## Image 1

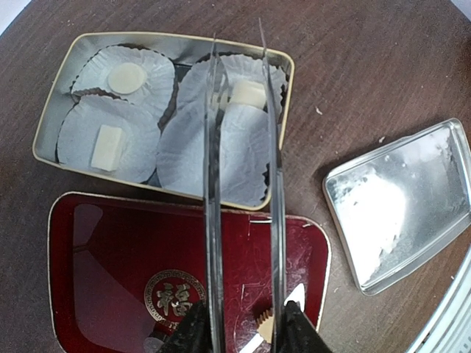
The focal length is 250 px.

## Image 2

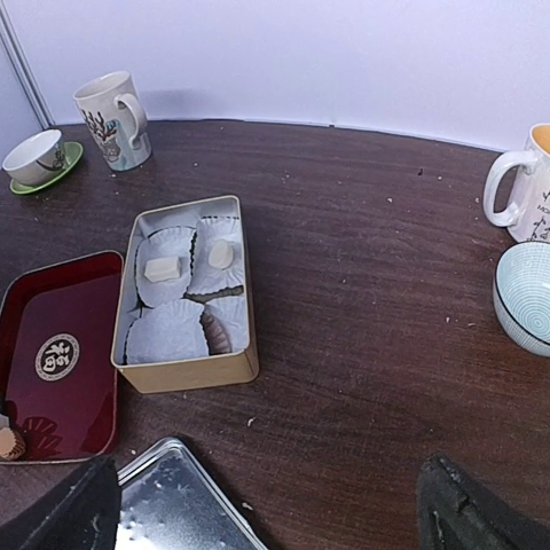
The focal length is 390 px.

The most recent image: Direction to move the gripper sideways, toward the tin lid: left.
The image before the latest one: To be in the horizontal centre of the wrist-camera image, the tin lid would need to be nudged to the left.
